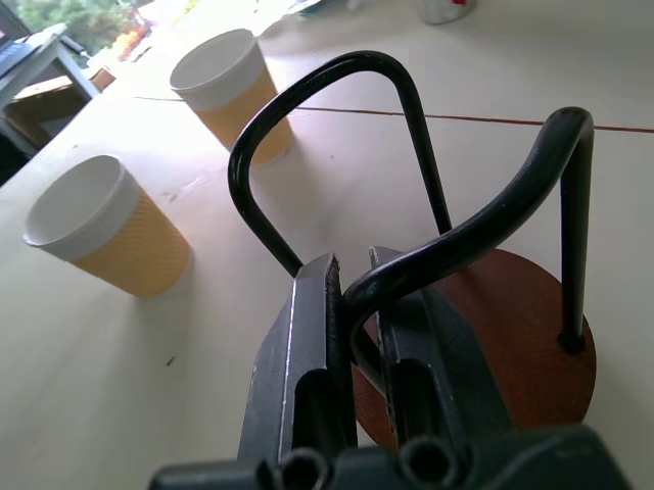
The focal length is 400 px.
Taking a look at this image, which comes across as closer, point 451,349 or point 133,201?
point 451,349

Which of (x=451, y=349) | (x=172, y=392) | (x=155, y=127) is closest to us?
(x=451, y=349)

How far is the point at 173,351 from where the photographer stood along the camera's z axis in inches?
9.68

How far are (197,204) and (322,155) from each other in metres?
0.111

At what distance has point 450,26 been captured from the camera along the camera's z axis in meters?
0.359

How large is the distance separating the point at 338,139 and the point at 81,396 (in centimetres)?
25.2

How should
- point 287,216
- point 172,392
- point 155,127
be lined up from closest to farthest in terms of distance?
point 172,392, point 287,216, point 155,127

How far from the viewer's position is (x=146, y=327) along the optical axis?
0.878ft

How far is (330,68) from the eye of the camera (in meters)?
0.104

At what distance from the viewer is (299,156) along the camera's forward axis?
12.73 inches

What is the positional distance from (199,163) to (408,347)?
0.346m

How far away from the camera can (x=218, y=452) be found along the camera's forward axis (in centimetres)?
19.6

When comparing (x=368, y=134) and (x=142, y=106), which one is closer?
(x=368, y=134)

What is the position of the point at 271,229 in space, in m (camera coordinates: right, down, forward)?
(-0.015, -0.004, 0.118)

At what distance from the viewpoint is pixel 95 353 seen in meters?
0.268

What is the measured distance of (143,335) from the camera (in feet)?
0.865

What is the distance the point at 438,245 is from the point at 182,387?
201mm

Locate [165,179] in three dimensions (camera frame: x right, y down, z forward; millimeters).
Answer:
(-147, -61, 378)

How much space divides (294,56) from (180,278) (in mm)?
272

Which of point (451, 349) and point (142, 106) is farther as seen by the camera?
point (142, 106)

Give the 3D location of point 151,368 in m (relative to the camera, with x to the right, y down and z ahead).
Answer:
(-0.103, 0.075, 0.243)

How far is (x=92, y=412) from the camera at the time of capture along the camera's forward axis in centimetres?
23.7
